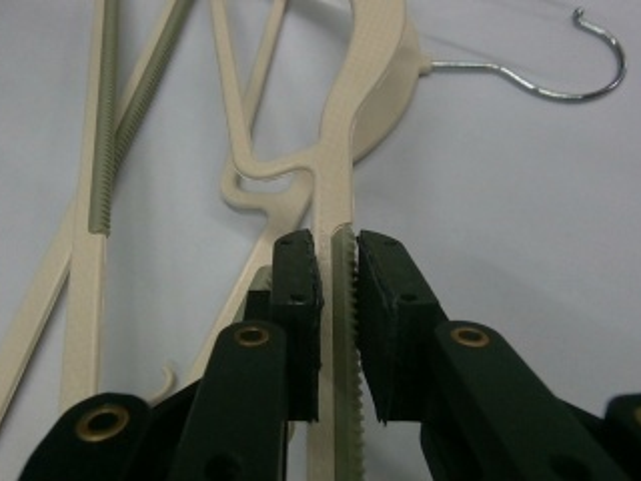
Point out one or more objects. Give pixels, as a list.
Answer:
- cream hanger (345, 181)

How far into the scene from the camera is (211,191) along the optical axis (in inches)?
6.47

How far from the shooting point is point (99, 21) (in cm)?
21.2

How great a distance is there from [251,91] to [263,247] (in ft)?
0.25

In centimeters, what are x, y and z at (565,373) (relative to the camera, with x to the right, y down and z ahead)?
(7.0, 3.8, 12.8)

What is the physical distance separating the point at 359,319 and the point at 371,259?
0.042 ft

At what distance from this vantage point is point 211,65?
0.645ft

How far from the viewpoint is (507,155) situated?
164 mm

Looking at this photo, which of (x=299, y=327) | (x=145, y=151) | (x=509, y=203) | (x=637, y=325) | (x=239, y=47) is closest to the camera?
(x=299, y=327)

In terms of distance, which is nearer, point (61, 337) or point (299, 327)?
point (299, 327)

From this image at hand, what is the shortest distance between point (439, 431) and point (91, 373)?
0.07 metres

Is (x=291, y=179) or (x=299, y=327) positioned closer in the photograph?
(x=299, y=327)

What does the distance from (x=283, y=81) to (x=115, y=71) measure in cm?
7.7

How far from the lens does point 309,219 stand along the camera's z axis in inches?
5.89

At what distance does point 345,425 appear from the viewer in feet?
0.26

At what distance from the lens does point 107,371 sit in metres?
0.14

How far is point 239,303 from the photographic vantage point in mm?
142

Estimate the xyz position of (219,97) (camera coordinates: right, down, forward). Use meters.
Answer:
(-0.044, -0.062, 0.187)
